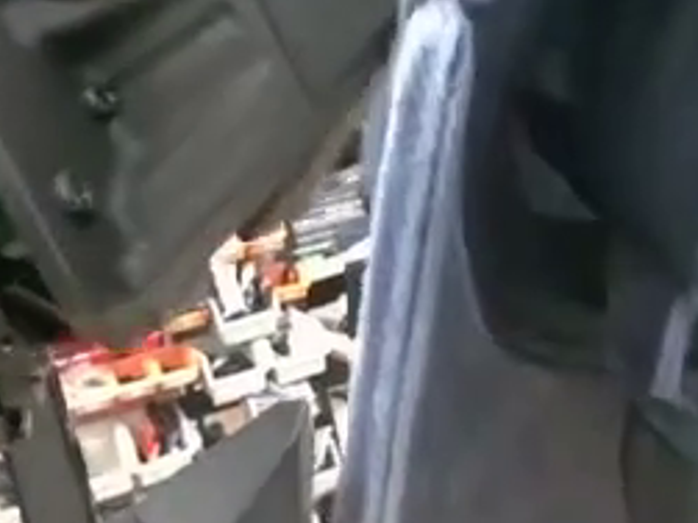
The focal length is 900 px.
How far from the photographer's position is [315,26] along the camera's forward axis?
0.396 ft

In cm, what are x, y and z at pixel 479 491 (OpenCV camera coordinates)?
(1.7, 3.0, 11.5)

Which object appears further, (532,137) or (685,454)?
(532,137)

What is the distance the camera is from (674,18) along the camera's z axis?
99 mm

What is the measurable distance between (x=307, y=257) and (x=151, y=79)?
2.178m

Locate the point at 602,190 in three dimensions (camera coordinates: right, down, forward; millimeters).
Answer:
(32, -9, 112)

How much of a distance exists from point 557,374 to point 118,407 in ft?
6.897

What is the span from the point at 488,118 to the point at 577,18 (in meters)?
0.018

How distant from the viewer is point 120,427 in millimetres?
2108

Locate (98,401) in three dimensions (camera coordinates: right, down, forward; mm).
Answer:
(-581, 328, 2102)

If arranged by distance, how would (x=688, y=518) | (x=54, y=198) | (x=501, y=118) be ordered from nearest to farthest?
1. (x=688, y=518)
2. (x=501, y=118)
3. (x=54, y=198)

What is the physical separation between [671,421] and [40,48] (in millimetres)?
99

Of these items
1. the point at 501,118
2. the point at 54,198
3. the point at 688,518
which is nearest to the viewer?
the point at 688,518

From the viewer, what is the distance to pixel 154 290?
133mm

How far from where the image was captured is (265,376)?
2180mm

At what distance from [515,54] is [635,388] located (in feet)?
0.150

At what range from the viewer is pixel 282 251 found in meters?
2.259

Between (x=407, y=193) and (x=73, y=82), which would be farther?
(x=73, y=82)

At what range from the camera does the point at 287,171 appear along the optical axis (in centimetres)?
13.2

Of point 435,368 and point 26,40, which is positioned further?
point 26,40

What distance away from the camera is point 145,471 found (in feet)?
6.921

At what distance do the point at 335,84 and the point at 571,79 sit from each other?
0.032 m

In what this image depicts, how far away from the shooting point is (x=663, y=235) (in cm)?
10.6
